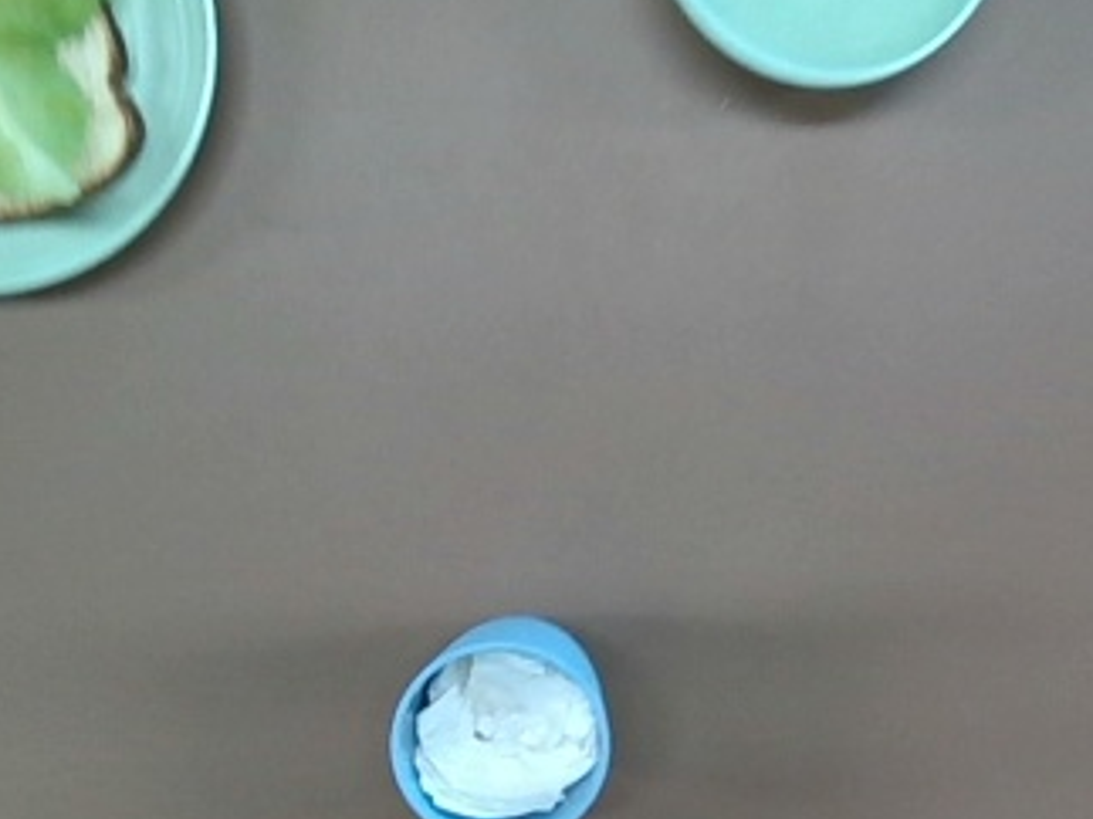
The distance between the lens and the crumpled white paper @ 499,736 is 500 mm.
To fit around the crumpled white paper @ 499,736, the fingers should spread 68 mm.
